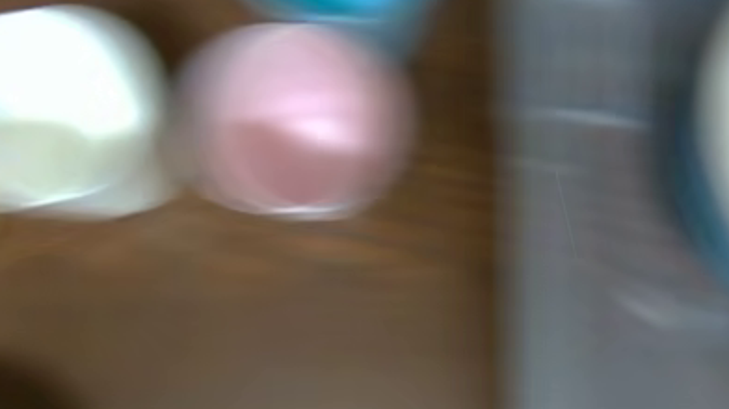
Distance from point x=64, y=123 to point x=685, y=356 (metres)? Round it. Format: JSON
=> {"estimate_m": 0.31}
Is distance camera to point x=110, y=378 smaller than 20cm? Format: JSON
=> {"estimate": false}
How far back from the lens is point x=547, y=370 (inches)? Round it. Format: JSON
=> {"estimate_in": 12}
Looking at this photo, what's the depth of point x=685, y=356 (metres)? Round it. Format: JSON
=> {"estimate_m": 0.29}
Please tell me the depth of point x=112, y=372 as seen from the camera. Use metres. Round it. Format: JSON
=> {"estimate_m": 0.30}
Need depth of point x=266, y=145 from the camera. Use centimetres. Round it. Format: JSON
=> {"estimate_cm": 24}
